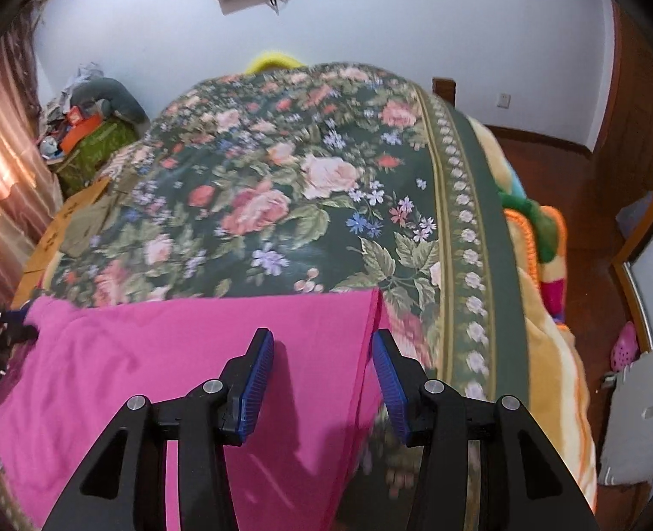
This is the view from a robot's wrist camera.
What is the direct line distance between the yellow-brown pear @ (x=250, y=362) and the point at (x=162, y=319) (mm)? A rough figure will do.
not in the image
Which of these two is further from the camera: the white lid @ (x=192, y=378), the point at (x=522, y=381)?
not in the image
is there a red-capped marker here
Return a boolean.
false
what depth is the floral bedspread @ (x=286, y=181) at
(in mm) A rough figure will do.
228 mm
